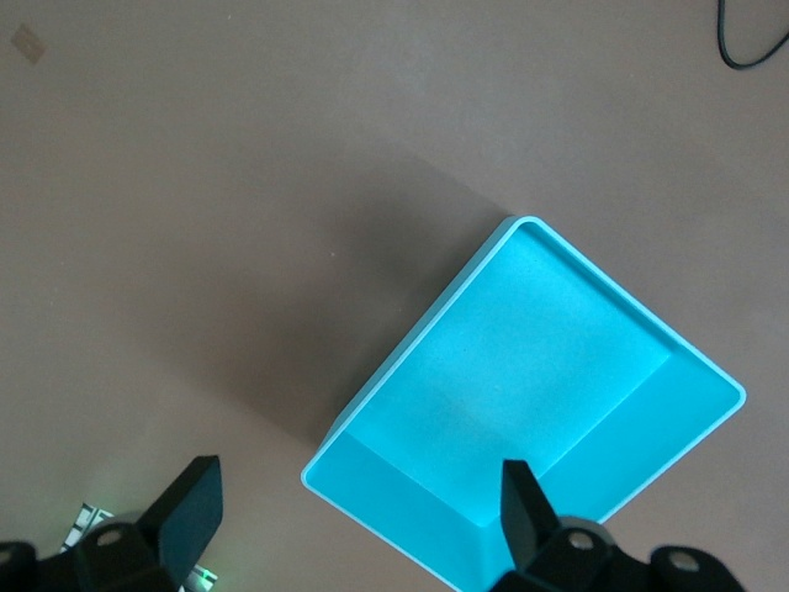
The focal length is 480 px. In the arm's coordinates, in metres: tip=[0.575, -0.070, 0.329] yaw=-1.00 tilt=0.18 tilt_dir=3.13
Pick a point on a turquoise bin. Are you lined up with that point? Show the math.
Turquoise bin: pixel (535, 363)
Where the gripper would land: (415, 271)
Offset right in the picture ≈ 0.124 m
Offset up in the picture ≈ -0.096 m
Picture right, in the arm's axes = (cos(yaw), sin(yaw)) = (cos(-1.00), sin(-1.00)) = (0.540, -0.841)
Picture up, in the arm's axes = (-sin(yaw), cos(yaw)) = (0.841, 0.540)
Move = offset right × picture right + offset up × picture up = 0.124 × (0.540, -0.841) + (-0.096) × (0.841, 0.540) = (-0.014, -0.156) m
New position = tip + move = (0.575, -0.070) + (-0.014, -0.156) = (0.561, -0.226) m
Length of the move = √((-0.014)² + (-0.156)²) = 0.157 m
Lined up (within 0.02 m)? 0.157 ≥ 0.02, so no
